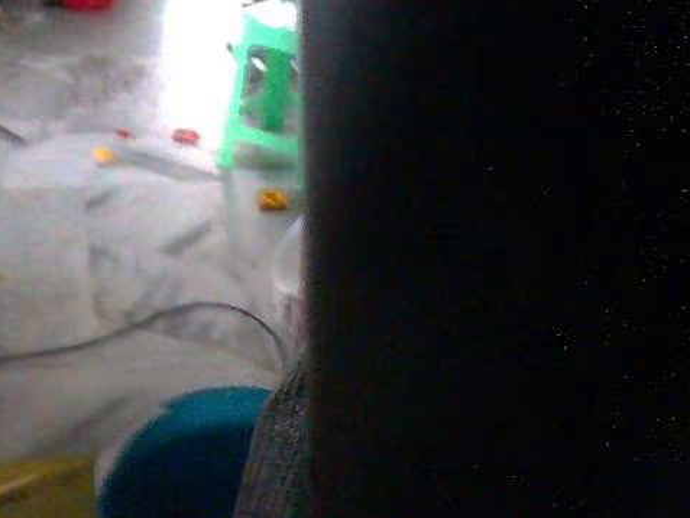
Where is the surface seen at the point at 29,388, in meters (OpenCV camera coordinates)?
(-0.514, 0.211, 0.980)

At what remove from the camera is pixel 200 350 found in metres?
1.080

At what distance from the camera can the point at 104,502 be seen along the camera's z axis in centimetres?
61.2

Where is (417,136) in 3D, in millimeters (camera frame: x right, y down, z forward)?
(6, -10, 50)

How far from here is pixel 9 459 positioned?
2.903 ft

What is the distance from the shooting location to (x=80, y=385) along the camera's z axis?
993 mm

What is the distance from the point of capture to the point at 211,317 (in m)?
1.149

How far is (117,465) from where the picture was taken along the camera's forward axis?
63.9cm

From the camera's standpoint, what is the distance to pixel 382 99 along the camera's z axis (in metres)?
0.049

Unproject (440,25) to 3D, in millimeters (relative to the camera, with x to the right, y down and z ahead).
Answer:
(8, -19, 48)

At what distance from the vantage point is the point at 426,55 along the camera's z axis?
4.8 centimetres

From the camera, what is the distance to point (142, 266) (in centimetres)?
124.8
